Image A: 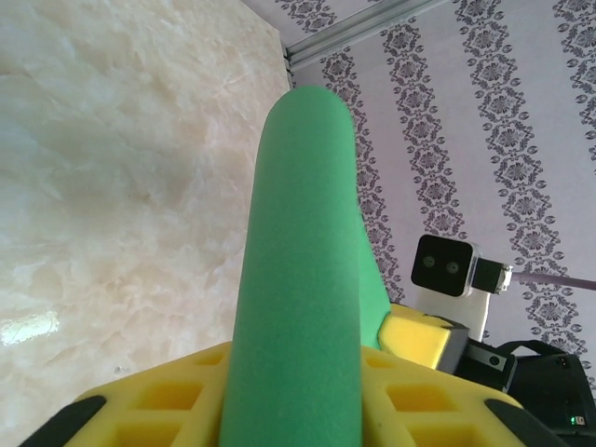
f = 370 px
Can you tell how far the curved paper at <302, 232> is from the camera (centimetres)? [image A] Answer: 7.4 centimeters.
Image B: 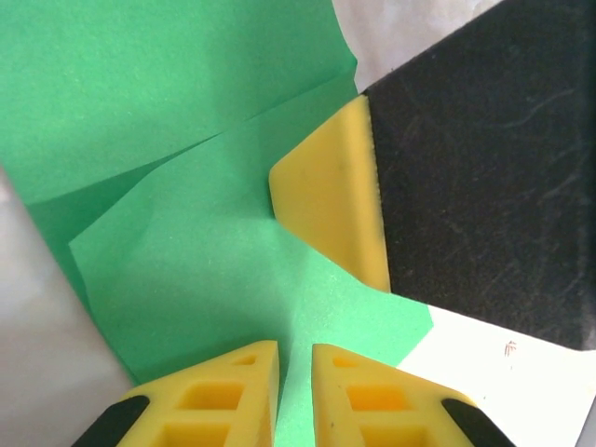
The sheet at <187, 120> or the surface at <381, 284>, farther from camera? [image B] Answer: The sheet at <187, 120>.
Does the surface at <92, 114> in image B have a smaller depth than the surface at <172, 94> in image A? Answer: Yes.
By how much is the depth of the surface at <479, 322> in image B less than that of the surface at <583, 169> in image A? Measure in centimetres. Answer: 41.5 centimeters.
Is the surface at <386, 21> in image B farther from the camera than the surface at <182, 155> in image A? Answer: No.
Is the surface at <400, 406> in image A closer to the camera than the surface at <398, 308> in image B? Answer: Yes.
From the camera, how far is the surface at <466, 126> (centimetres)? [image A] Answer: 65.0 centimeters.
